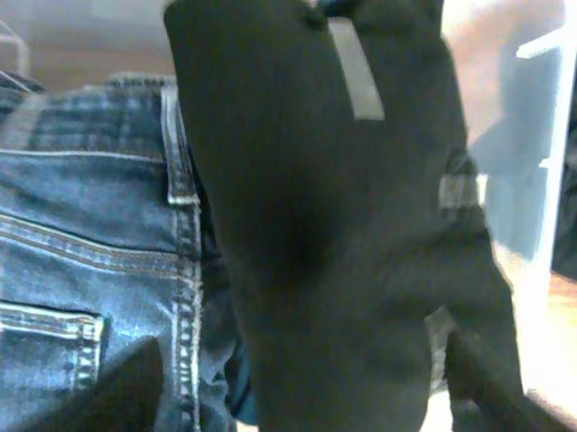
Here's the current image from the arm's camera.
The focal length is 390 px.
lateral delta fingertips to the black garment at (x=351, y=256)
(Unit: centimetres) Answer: right 2.4 centimetres
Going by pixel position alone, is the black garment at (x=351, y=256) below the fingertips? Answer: no
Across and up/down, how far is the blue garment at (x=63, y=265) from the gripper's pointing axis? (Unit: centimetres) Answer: left 10.3 centimetres, down 2.3 centimetres
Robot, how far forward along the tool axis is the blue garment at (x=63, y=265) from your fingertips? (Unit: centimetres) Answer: 7.8 centimetres
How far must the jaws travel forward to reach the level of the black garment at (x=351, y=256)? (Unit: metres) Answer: 0.058 metres
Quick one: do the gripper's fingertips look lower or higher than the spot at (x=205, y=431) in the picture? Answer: higher
